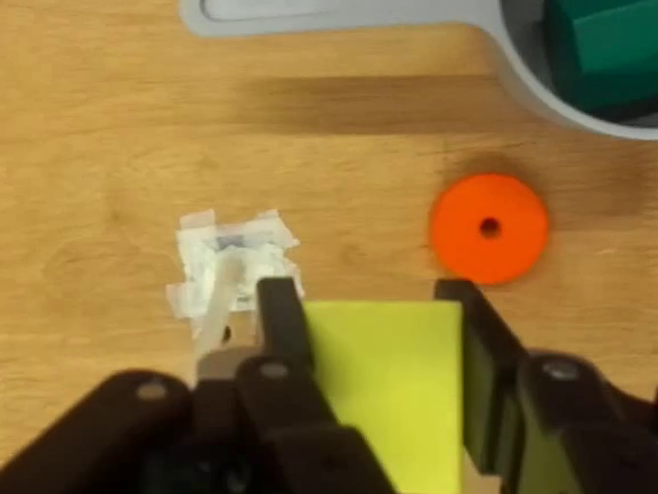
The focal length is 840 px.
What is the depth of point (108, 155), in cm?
30.5
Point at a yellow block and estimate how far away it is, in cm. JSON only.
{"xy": [384, 345], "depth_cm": 15.0}
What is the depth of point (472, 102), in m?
0.284
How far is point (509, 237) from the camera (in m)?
0.275
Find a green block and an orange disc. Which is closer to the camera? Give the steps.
Green block: pixel (633, 22), depth: about 23.5 cm
Orange disc: pixel (490, 219), depth: about 28.0 cm
Comparison: 23.5 < 28.0
Answer: green block
